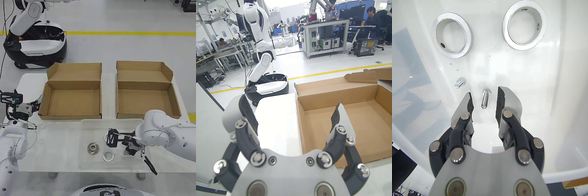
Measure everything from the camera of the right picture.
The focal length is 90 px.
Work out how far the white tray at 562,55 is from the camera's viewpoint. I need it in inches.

4.6 inches.

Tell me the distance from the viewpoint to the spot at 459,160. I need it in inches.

2.2 inches.

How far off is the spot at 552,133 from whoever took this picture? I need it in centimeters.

19.7 centimeters.

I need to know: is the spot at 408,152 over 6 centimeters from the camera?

Yes.

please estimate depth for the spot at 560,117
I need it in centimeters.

17.3 centimeters.

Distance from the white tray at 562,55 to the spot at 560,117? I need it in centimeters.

12.1 centimeters.

